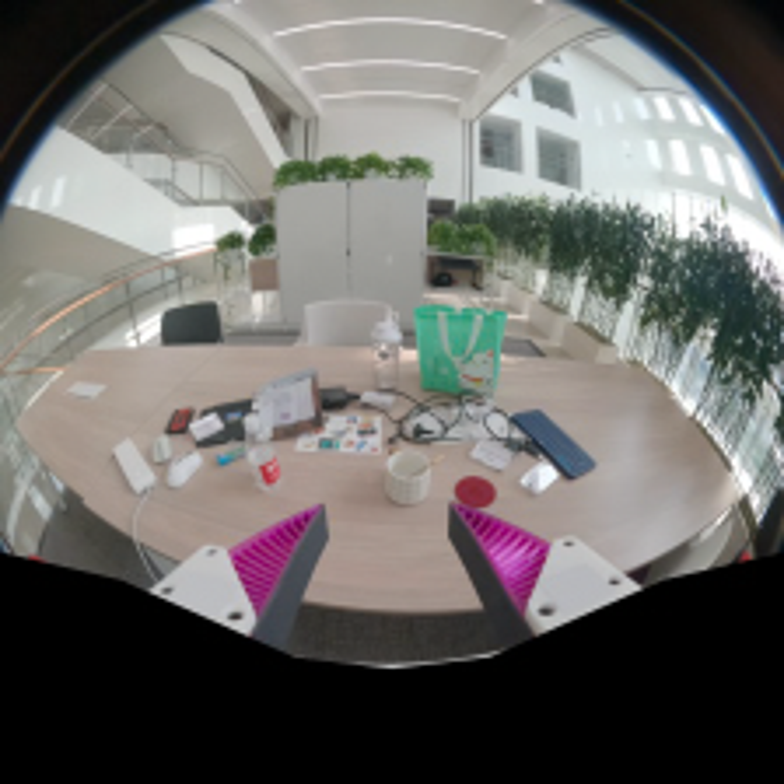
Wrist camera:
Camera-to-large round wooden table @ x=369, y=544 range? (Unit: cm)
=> approximately 49.8 cm
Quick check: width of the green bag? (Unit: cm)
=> approximately 23.8 cm
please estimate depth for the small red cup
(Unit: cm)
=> approximately 58.9 cm
